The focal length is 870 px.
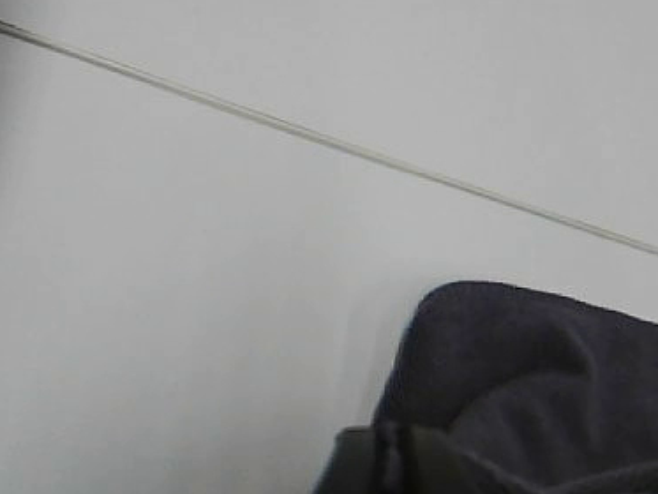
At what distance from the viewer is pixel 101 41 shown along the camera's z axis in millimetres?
368

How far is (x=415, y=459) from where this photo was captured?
0.104 metres

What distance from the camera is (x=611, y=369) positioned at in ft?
1.146

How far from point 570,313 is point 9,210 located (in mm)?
221

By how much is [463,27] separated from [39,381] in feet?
0.924

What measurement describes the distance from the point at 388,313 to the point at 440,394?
3.9cm

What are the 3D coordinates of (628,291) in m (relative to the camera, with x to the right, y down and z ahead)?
(0.135, 0.020, 0.383)

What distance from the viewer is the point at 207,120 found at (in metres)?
0.362

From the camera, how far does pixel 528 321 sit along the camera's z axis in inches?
13.52

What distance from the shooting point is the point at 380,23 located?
1.415ft

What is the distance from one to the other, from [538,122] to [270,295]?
18.2 cm

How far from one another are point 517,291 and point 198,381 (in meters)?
0.139

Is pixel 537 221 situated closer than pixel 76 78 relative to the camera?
No

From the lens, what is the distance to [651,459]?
32.9 cm

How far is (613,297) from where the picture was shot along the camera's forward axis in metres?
0.379

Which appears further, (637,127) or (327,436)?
(637,127)

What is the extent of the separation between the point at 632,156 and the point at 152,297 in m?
0.260

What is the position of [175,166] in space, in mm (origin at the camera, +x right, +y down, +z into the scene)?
(-59, -31, 344)

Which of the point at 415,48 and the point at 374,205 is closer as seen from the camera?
the point at 374,205

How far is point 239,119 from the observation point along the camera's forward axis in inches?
14.51

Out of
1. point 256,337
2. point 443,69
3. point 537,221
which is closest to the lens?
point 256,337

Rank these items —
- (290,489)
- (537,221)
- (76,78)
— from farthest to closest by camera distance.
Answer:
(537,221) → (76,78) → (290,489)

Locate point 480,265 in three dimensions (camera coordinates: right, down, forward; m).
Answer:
(0.064, 0.008, 0.365)
